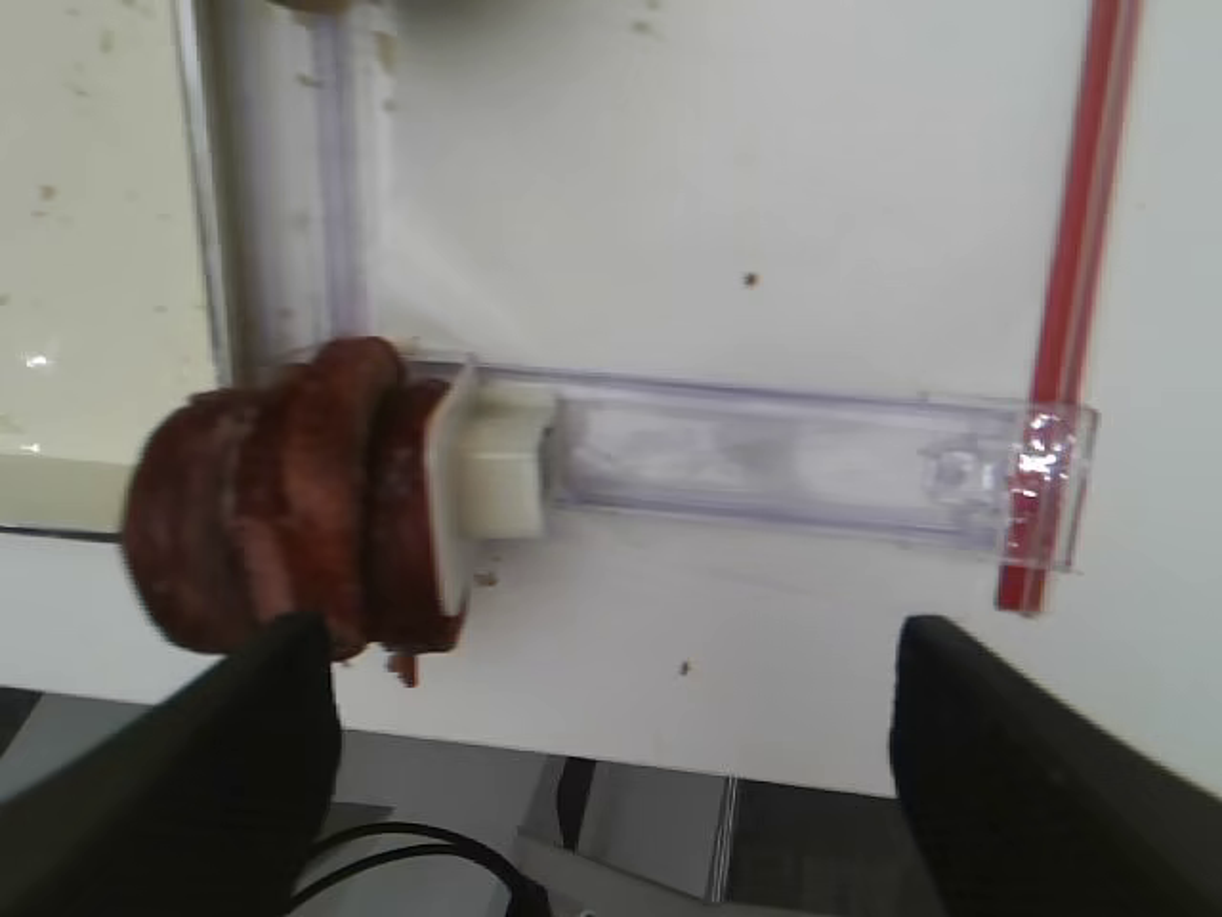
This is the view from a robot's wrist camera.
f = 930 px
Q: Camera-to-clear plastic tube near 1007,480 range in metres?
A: 0.218 meters
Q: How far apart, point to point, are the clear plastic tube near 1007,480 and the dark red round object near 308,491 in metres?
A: 0.155 meters
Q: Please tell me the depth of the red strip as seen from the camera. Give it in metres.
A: 0.191 meters
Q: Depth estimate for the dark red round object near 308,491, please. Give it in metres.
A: 0.164 meters
